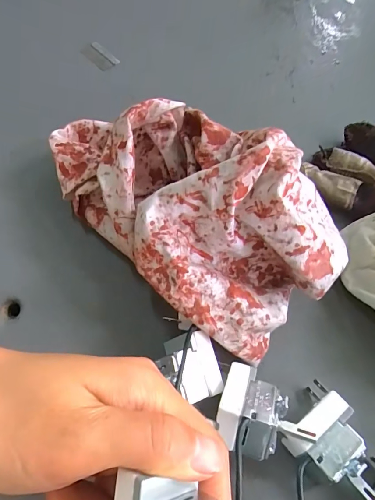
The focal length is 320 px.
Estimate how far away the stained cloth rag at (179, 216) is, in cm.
20.3
